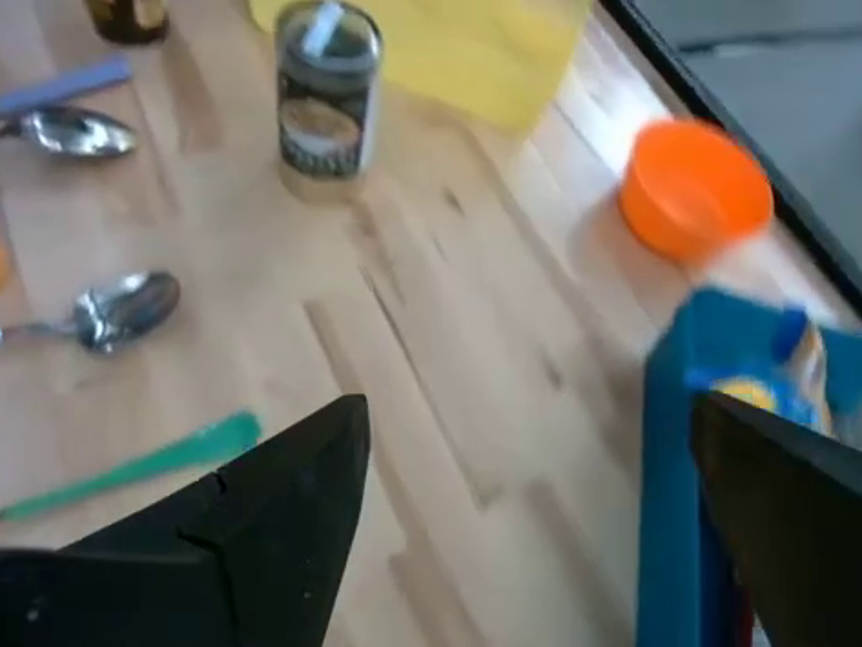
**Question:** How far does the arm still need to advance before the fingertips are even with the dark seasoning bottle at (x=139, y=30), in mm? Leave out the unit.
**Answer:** 355

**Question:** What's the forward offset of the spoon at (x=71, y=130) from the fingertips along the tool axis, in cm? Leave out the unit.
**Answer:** 27.7

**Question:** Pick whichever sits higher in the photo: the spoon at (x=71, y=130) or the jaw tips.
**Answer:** the spoon at (x=71, y=130)

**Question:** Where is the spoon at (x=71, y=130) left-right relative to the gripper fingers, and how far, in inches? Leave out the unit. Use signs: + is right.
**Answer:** -10.3

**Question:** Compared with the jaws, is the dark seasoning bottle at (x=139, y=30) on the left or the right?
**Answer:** left

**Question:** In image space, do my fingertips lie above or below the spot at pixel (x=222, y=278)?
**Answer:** below

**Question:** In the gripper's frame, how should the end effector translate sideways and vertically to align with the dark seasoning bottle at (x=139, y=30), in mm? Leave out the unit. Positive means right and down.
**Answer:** -252, -104

